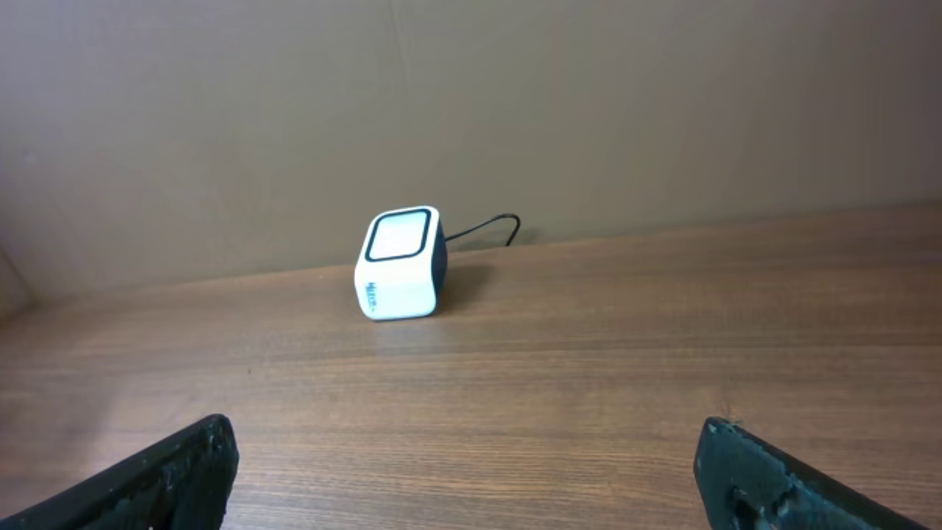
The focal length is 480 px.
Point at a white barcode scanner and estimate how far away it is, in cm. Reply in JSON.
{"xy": [404, 255], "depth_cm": 52.4}
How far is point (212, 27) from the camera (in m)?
0.614
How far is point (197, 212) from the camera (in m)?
0.749
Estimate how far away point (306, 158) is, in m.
0.671
